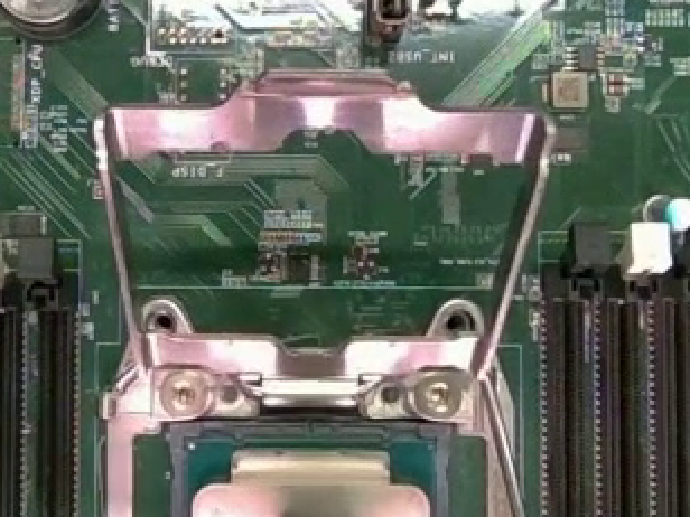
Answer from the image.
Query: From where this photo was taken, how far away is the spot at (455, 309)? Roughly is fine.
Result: Close to 17 cm.
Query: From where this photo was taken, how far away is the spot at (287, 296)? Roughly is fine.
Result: Close to 17 cm.
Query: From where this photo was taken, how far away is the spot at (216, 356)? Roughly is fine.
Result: Close to 16 cm.
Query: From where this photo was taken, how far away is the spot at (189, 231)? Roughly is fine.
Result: Close to 17 cm.
